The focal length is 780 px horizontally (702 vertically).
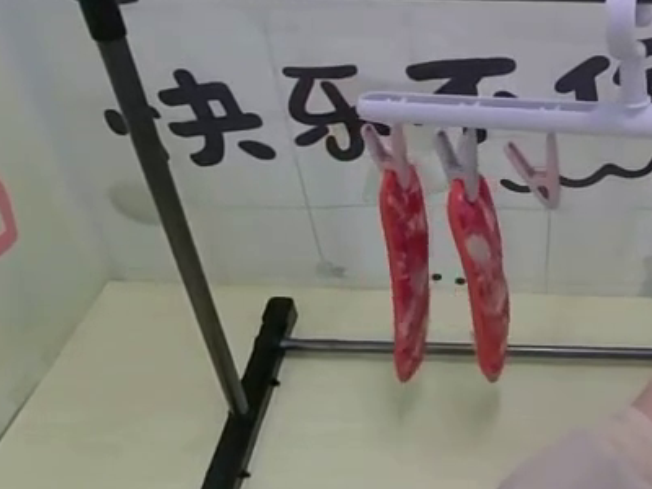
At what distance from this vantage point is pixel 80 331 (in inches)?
35.35

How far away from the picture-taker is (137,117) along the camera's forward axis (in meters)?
0.502

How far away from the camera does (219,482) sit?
71.1 centimetres

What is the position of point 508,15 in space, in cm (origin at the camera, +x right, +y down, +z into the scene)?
(14.4, -20.3, 59.8)

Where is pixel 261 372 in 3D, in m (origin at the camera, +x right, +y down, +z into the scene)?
(-0.057, 0.135, 0.802)

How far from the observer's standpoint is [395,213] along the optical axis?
0.563 m

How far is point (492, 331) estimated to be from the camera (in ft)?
1.966

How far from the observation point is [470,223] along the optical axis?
1.752ft

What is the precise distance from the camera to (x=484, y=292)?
56.5cm

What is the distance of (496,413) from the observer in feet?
2.406

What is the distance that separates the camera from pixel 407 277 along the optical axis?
59.9 cm

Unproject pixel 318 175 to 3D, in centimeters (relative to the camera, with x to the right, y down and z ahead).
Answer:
(-0.6, -7.4, 76.7)
